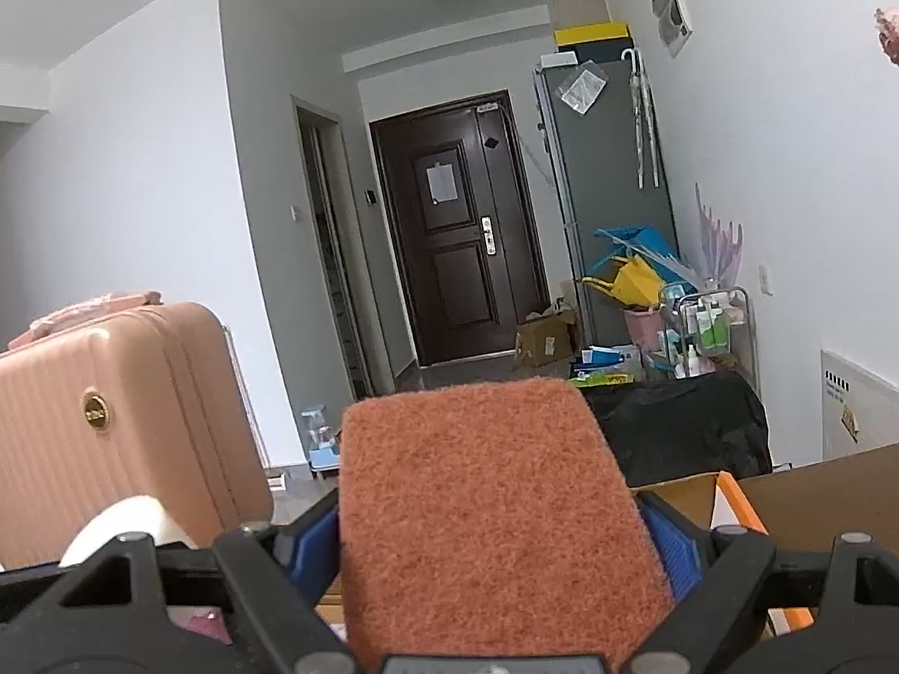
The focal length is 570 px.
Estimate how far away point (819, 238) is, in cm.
114.7
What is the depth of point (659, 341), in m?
2.36
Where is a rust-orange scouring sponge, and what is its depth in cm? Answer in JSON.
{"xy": [491, 526], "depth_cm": 11.4}
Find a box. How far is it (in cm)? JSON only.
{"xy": [542, 339], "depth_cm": 413.3}
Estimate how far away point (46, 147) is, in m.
2.42
